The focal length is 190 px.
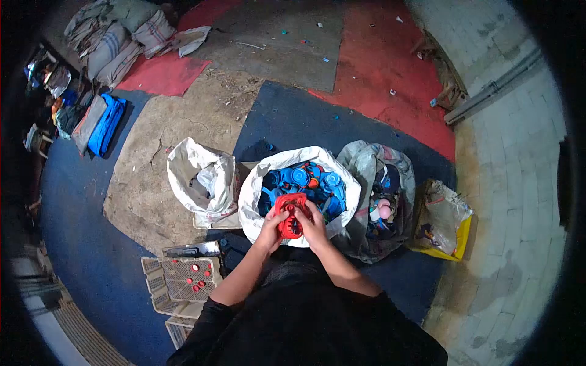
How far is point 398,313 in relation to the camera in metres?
1.16

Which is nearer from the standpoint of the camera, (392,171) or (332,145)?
(392,171)

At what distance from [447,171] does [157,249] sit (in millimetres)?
3148

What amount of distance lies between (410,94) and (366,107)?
0.87m

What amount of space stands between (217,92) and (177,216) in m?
1.18

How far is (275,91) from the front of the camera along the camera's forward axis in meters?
1.59

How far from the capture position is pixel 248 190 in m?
0.57

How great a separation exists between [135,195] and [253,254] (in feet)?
5.32

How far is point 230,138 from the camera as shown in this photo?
1487 mm

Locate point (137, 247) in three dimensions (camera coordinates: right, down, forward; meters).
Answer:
(-1.486, 0.633, 1.341)

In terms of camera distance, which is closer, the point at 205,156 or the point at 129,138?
the point at 205,156

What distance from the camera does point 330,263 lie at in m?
0.44

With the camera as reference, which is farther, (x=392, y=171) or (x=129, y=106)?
(x=129, y=106)

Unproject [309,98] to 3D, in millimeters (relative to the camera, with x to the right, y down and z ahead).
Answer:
(220, -816, 1646)

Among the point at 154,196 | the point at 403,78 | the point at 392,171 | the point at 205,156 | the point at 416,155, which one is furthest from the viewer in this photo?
the point at 403,78

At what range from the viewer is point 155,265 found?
2.770ft

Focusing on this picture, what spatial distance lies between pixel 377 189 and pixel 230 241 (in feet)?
3.69

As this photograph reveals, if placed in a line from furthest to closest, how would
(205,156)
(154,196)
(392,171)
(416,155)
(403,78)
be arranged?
(403,78) → (416,155) → (154,196) → (392,171) → (205,156)

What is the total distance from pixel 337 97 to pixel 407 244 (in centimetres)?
147.4

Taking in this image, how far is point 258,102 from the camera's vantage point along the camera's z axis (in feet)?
5.10

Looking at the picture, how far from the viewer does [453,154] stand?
1599mm

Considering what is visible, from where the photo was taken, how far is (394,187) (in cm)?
116.3

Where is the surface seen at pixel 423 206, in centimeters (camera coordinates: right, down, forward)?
(85.3, 14.2, 93.8)
